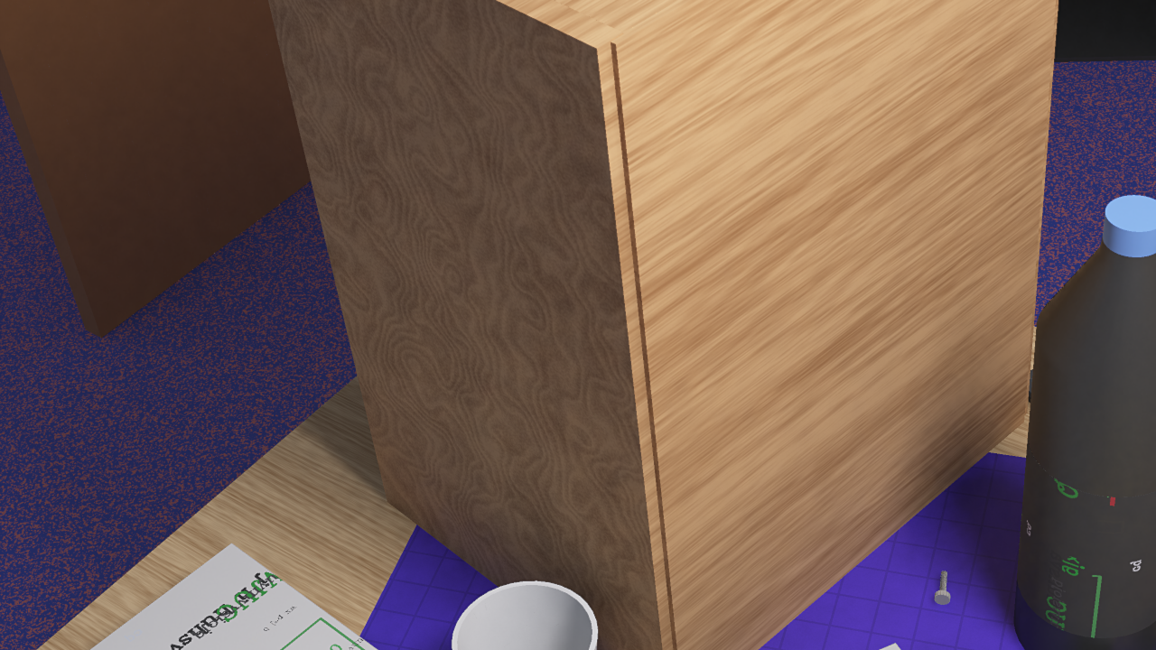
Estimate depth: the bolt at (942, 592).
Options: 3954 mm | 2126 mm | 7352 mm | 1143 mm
1143 mm
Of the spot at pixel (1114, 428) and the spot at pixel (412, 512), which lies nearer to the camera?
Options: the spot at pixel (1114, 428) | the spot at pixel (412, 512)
the spot at pixel (1114, 428)
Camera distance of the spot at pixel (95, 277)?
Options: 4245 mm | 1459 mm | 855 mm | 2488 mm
2488 mm
